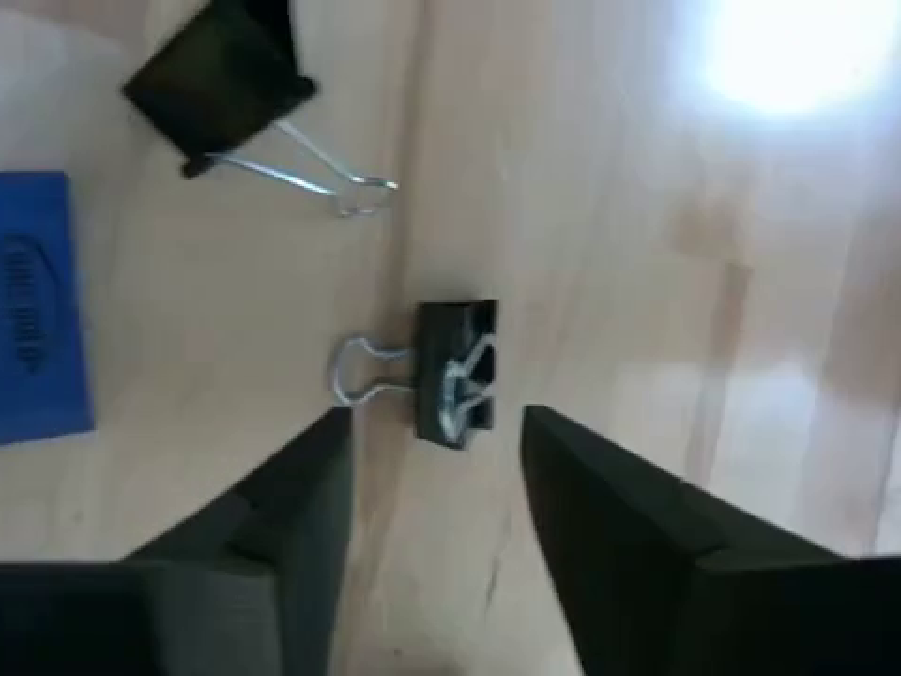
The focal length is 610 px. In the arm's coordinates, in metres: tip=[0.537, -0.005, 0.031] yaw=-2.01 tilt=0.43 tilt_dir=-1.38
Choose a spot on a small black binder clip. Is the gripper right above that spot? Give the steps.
Small black binder clip: pixel (449, 372)
Where the gripper would land: (375, 394)
Gap right in the image ~ 0.015 m
Gap up in the image ~ 0.006 m
Image right, in the arm's axes = (cos(yaw), sin(yaw)) = (cos(-2.01), sin(-2.01)) = (-0.425, -0.905)
Image up, in the arm's axes = (-sin(yaw), cos(yaw)) = (0.905, -0.425)
Move = gap right * image right + gap up * image up = 0.015 * (-0.425, -0.905) + 0.006 * (0.905, -0.425) = (-0.001, -0.016) m
Target = tip + move = (0.537, -0.005) + (-0.001, -0.016) = (0.536, -0.021) m
Distance to move = sqrt((-0.001)**2 + (-0.016)**2) = 0.016 m
Lined up (within 0.02 m)? 0.016 < 0.02, so yes
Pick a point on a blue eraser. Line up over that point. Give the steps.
Blue eraser: pixel (17, 299)
Where the gripper would land: (375, 394)
Gap right in the image ~ -0.072 m
Gap up in the image ~ 0.024 m
Image right, in the arm's axes = (cos(yaw), sin(yaw)) = (cos(-2.01), sin(-2.01)) = (-0.425, -0.905)
Image up, in the arm's axes = (-sin(yaw), cos(yaw)) = (0.905, -0.425)
Move = gap right * image right + gap up * image up = -0.072 * (-0.425, -0.905) + 0.024 * (0.905, -0.425) = (0.052, 0.055) m
Target = tip + move = (0.537, -0.005) + (0.052, 0.055) = (0.589, 0.050) m
Distance to move = sqrt(0.052**2 + 0.055**2) = 0.076 m
Lined up before moving (within 0.02 m)? 0.076 >= 0.02, so no
